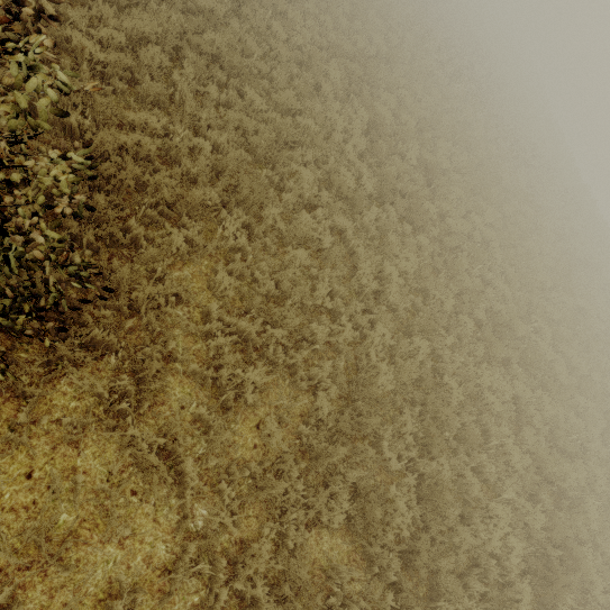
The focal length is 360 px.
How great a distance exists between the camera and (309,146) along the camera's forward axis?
8.35 m

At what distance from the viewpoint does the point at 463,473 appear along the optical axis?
21.8 ft

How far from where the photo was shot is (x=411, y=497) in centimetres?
565

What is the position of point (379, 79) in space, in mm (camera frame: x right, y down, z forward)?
(2791, -8522, 13392)

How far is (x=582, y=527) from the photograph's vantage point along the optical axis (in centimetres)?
785

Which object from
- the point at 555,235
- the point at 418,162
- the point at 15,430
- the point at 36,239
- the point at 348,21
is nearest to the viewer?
the point at 36,239

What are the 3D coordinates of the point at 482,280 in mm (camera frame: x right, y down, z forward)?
(5620, -791, 11354)

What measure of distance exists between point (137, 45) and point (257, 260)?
442 cm

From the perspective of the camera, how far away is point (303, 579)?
4071 mm

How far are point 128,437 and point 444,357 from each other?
6263 mm

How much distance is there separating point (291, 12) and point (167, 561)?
43.0 feet

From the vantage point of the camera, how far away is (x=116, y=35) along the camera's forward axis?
5.91 m

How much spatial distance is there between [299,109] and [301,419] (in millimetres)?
7496

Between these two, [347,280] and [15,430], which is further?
[347,280]

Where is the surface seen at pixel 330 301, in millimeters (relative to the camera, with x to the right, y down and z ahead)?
(485, -68, 6775)

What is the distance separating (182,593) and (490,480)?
5902 mm

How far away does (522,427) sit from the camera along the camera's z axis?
8.57 metres

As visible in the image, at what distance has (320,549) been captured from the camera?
478cm

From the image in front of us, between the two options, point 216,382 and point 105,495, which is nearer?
point 105,495

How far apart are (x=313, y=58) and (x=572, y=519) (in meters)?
12.9

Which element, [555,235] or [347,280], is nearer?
[347,280]

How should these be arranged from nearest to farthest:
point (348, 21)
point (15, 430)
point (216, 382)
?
point (15, 430)
point (216, 382)
point (348, 21)

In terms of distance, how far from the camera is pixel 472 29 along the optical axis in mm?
33871
